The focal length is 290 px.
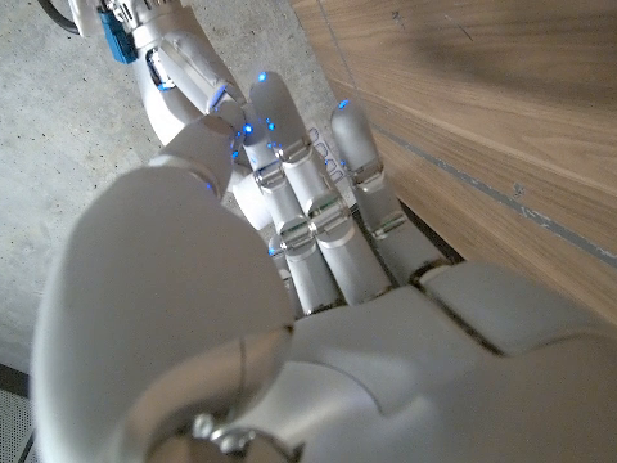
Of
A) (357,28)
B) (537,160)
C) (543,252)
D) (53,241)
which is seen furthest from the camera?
(53,241)

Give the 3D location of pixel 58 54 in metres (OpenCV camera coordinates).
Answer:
(-0.601, -0.390, 0.644)

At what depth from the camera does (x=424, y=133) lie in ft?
1.561

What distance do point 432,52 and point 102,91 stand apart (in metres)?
0.776

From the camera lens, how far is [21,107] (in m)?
0.666

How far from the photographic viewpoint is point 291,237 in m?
0.124

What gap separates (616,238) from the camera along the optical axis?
0.266 metres

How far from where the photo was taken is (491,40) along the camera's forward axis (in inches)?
10.35

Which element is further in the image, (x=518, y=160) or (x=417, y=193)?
(x=417, y=193)

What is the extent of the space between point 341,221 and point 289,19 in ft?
2.652

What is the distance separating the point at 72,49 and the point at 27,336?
94.8cm

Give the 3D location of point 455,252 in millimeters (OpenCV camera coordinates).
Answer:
(327, 45, 678)

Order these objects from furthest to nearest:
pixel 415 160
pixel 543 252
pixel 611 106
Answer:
pixel 415 160 → pixel 543 252 → pixel 611 106

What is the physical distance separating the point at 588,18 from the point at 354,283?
219mm

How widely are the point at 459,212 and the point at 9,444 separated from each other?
151.7cm

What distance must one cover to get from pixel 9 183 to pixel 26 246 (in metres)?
0.195

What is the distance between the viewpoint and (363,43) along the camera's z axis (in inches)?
19.27

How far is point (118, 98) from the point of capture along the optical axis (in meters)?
0.716

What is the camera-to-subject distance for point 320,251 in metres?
0.121

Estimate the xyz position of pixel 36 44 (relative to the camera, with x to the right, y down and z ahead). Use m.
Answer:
(-0.639, -0.403, 0.625)

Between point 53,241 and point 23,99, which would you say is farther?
point 53,241

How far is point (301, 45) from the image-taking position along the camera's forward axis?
78.5 cm

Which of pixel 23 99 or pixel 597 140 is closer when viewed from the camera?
pixel 597 140
